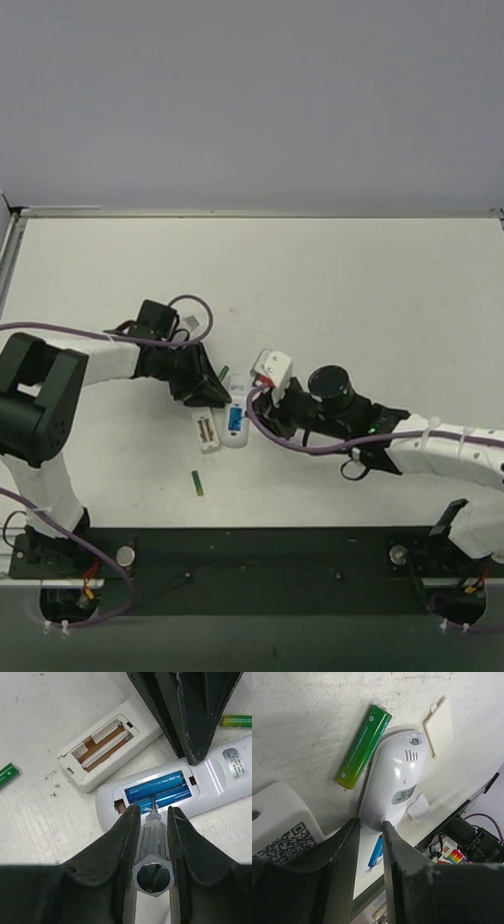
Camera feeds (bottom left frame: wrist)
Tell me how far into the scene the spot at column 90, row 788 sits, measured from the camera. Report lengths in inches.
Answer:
About 9.7 inches.
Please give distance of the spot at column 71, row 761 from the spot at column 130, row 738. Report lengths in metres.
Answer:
About 0.049 metres.
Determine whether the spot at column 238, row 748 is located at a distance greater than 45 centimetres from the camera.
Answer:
No.
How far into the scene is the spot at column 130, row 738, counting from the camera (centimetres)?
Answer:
About 24.3 centimetres.
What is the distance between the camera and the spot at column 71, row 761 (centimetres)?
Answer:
About 23.8 centimetres.
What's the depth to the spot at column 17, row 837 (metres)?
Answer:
About 0.247 metres.
